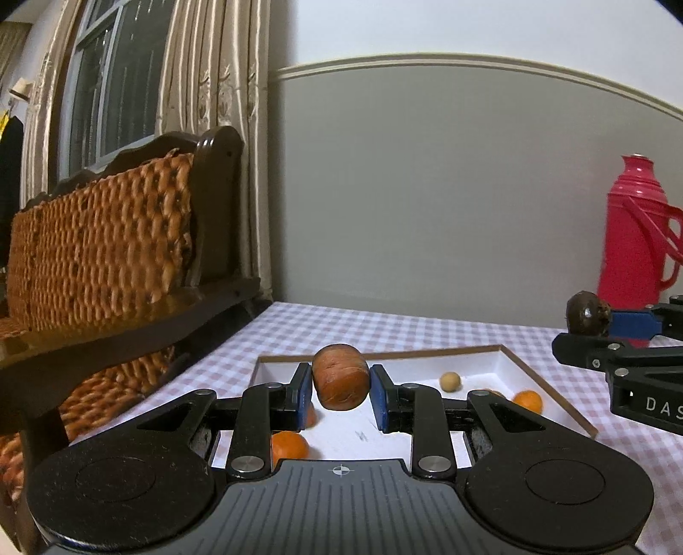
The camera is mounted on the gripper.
Give an estimate of the distance between the point at x=595, y=153 and the point at x=243, y=63.
[A] 804 mm
[B] 304 mm
[C] 494 mm
[D] 187 mm
A
What distance is the point at x=495, y=470 from the camera at?
[A] 227 mm
[B] 110 mm
[C] 466 mm
[D] 54 mm
D
Please tell me the depth of the point at x=398, y=397 as seen from the camera.
[A] 351 mm
[B] 107 mm
[C] 194 mm
[D] 638 mm
B
Need depth of the point at x=236, y=190 from the camera.
[A] 368 mm
[B] 1965 mm
[C] 643 mm
[D] 1125 mm
C
What's the distance from my viewpoint to the point at x=501, y=292?
[A] 611 mm
[B] 390 mm
A
Depth check: is the point at x=595, y=153 in front of the point at x=243, y=63 from the camera's point of view?
[A] No
[B] Yes
B
What's the camera's distance to the point at x=250, y=67?
[A] 222 mm
[B] 358 mm
[C] 577 mm
[D] 928 mm
C
